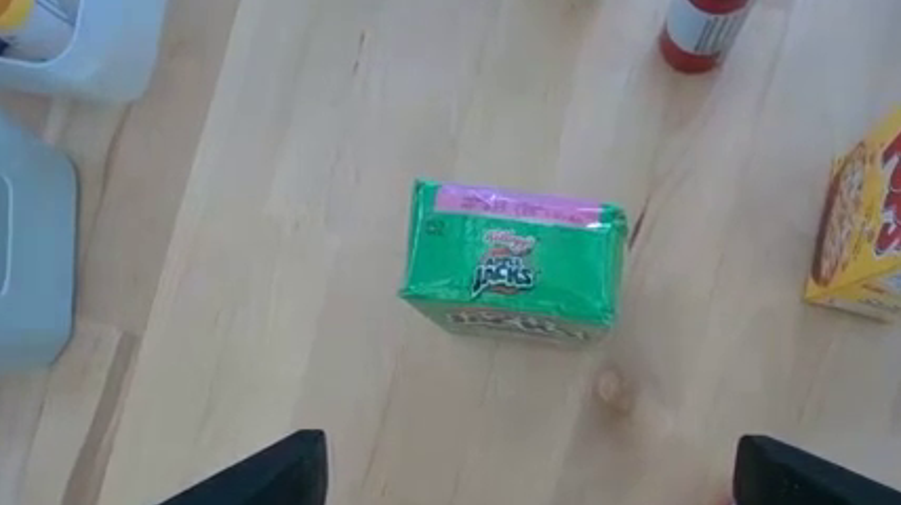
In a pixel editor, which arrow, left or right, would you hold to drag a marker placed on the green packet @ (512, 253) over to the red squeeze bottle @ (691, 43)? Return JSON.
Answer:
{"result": "right"}
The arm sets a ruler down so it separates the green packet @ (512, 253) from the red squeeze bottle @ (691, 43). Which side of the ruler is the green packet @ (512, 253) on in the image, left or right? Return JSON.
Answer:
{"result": "left"}
